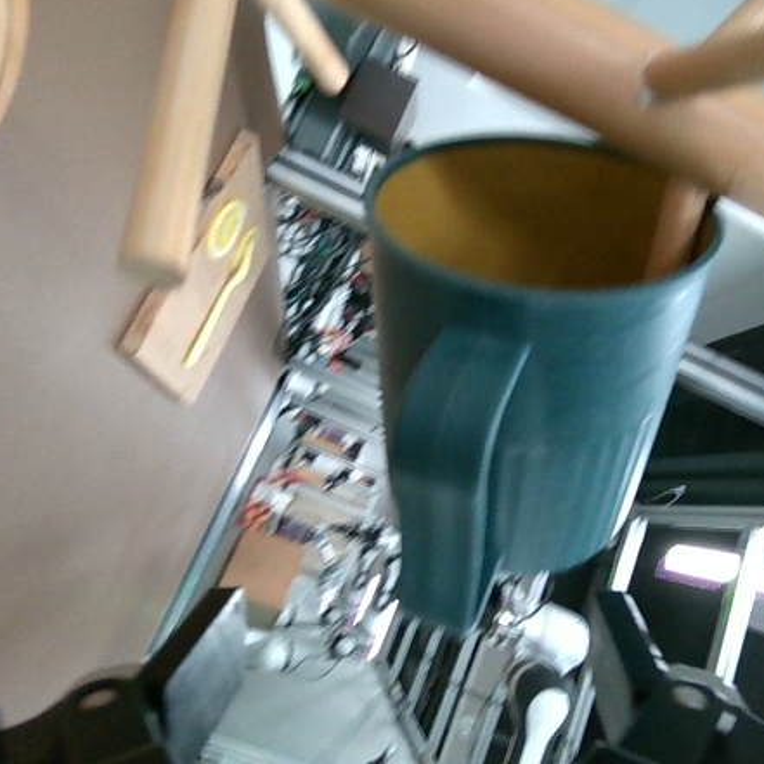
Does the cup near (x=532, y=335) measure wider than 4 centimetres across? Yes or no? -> yes
